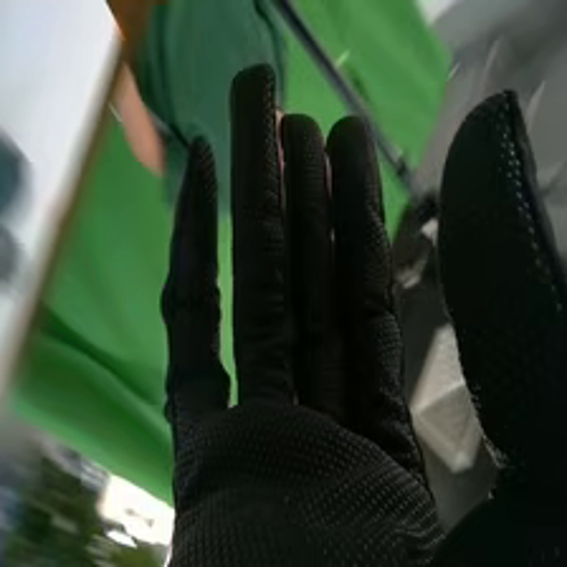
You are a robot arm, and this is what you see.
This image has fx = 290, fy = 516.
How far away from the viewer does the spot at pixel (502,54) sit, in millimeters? 2923 mm
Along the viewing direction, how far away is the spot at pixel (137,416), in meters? 1.30 m
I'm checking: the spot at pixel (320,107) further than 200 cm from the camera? No
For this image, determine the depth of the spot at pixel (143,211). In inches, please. 48 in
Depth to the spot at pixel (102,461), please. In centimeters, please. 128 cm
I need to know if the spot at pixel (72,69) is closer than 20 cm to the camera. No
